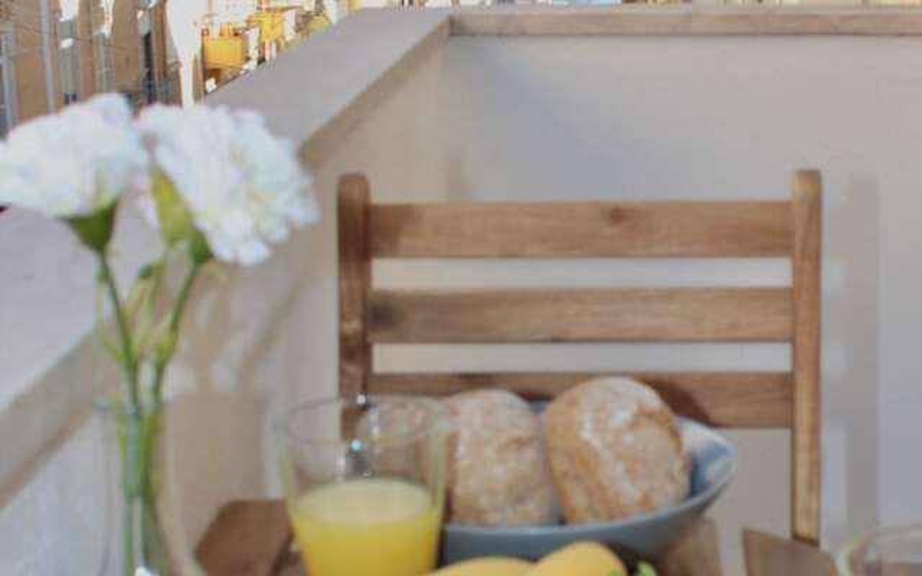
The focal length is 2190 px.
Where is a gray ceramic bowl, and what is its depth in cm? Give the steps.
Location: (612, 533)
Opposite edges: (445, 562), (731, 475)
Size in pixels = √((731 - 445)² + (562 - 475)²) = 299 px
Physical size ≈ 18.7 cm
Depth = focal length · physical size / size in pixels = 2190 · 18.7 / 299 = 137.0 cm
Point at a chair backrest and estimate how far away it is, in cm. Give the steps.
Location: (602, 306)
Opposite edges: (339, 262), (818, 336)
Size in pixels = √((818 - 339)² + (336 - 262)²) = 485 px
Physical size ≈ 38.3 cm
Depth = focal length · physical size / size in pixels = 2190 · 38.3 / 485 = 172.9 cm
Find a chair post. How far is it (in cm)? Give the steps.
Location: (806, 357)
Opposite edges: (806, 542), (808, 170)
Size in pixels = √((808 - 806)² + (542 - 170)²) = 372 px
Physical size ≈ 28.6 cm
Depth = focal length · physical size / size in pixels = 2190 · 28.6 / 372 = 168.4 cm
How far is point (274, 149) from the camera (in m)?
1.095
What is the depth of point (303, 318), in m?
2.007
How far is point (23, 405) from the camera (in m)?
1.171
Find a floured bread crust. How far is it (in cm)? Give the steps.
Location: (614, 451)
Opposite edges: (565, 392), (661, 507)
Size in pixels = √((661 - 565)² + (507 - 392)²) = 150 px
Physical size ≈ 9.7 cm
Depth = focal length · physical size / size in pixels = 2190 · 9.7 / 150 = 141.6 cm
